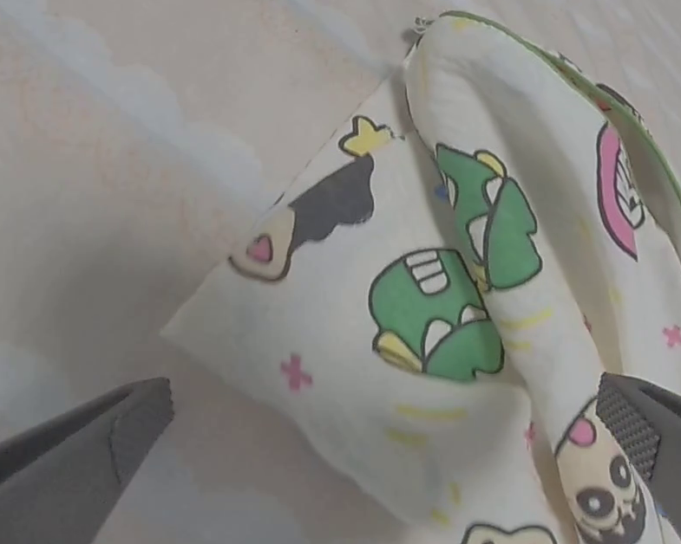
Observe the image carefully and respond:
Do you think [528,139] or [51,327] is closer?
[51,327]

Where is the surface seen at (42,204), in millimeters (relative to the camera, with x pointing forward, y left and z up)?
(99, 73, 13)

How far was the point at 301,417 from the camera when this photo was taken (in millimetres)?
113

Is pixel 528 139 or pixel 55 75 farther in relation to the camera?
pixel 528 139

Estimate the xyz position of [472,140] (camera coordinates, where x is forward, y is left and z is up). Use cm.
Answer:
(13.1, -4.1, 4.0)

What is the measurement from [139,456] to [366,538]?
0.195 feet

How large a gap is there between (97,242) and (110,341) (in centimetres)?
2.4

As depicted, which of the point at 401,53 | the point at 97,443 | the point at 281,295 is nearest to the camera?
the point at 97,443

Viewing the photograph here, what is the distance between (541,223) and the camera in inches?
5.15

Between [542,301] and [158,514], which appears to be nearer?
[158,514]

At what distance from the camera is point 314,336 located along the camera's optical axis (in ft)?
0.395

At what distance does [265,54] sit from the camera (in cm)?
13.7

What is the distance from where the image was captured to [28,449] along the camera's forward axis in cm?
6.2

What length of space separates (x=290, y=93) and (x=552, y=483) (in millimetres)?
147

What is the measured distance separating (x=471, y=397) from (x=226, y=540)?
0.244ft

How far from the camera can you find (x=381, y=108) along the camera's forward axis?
15.0 centimetres

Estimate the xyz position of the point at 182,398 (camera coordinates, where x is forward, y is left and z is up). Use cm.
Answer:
(10.3, 3.6, -3.0)

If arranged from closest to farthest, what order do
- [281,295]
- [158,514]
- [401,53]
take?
[158,514] < [281,295] < [401,53]

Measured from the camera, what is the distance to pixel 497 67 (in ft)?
0.405

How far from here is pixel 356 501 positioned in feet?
0.370

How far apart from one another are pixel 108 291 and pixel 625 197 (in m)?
0.148

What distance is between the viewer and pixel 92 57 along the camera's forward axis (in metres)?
0.112

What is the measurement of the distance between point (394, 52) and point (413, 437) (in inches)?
5.44
